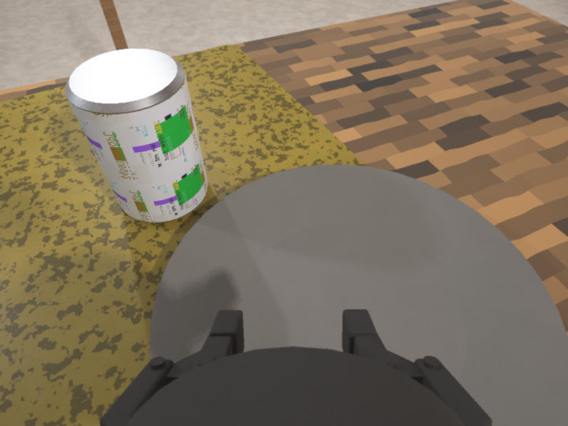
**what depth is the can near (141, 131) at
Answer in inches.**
Around 8.9 inches

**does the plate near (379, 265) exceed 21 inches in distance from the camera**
No

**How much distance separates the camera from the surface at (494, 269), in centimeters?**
Around 25.7 centimeters

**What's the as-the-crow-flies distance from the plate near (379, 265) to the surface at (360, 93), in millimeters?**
Around 234 millimeters

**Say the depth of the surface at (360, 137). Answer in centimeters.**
Around 37.1 centimeters

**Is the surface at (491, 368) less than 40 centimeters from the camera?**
Yes

